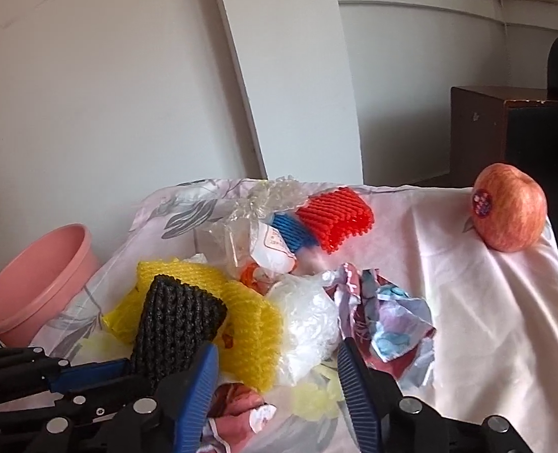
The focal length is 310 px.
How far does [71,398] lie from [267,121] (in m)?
0.70

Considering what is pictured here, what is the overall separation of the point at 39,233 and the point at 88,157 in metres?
0.30

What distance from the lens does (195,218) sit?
40.2cm

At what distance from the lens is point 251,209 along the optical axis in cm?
29.4

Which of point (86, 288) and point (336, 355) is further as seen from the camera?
point (86, 288)

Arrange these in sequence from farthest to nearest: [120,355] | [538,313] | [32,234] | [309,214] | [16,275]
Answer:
1. [32,234]
2. [16,275]
3. [309,214]
4. [120,355]
5. [538,313]

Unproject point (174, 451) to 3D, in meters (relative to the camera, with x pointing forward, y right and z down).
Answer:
(0.057, -0.026, 0.054)

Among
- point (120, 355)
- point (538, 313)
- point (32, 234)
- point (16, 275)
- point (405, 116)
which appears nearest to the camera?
point (538, 313)

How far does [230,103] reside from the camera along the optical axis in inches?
30.73

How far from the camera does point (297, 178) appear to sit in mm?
816

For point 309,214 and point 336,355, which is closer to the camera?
point 336,355

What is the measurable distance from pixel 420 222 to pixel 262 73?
54.3cm

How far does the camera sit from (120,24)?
23.10 inches

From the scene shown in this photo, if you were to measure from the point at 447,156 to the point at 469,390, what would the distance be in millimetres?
1312

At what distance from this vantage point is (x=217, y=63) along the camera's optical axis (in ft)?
2.36

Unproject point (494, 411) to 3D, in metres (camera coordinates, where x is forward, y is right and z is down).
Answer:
(0.127, 0.130, 0.105)

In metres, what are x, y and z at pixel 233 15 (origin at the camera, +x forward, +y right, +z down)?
(0.578, -0.098, -0.480)

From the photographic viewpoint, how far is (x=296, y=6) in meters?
0.60

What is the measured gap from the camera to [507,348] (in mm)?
161

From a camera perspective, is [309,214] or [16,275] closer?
[309,214]

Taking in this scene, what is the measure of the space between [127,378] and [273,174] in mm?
686

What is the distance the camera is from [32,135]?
628mm

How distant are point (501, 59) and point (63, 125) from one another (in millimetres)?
1735
